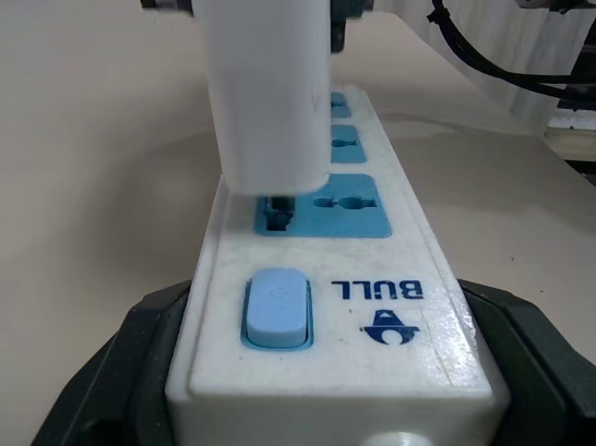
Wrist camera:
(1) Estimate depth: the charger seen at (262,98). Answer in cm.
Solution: 6.7 centimetres
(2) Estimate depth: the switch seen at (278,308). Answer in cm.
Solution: 7.9 centimetres
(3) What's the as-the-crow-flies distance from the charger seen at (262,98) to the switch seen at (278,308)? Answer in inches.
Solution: 1.4 inches
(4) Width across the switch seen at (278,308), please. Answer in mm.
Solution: 11 millimetres
